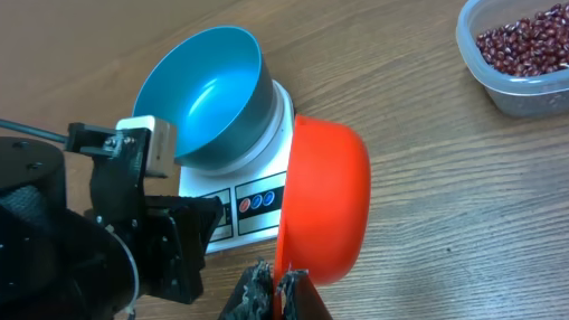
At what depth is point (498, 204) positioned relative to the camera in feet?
0.981

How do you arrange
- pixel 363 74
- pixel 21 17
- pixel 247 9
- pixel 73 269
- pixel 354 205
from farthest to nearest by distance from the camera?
pixel 21 17 > pixel 247 9 > pixel 363 74 > pixel 73 269 > pixel 354 205

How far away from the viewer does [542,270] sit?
0.873ft

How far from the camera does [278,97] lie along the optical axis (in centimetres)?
41.0

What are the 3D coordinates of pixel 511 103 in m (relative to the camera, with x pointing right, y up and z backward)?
(0.189, 0.047, -0.299)

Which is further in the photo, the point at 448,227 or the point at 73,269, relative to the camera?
the point at 448,227

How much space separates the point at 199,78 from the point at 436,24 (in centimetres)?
28.9

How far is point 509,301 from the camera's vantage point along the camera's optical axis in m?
0.267

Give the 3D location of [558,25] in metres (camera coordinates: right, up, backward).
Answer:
(0.231, 0.114, -0.301)

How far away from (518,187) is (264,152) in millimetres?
241

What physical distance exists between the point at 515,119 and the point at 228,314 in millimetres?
342

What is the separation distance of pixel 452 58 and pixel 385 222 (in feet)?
0.627

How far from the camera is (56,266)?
0.601ft

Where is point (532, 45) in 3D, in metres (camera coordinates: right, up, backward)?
(0.209, 0.096, -0.301)

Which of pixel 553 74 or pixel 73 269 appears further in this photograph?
pixel 553 74

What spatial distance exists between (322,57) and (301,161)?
38.0cm

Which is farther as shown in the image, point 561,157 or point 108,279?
point 561,157

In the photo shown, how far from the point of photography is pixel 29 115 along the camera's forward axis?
0.778 meters

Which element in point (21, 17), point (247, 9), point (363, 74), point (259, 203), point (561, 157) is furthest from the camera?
point (21, 17)

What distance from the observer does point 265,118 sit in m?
0.378

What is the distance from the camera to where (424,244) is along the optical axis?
0.310 metres

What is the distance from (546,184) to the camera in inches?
11.42

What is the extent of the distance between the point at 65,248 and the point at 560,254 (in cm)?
32.7
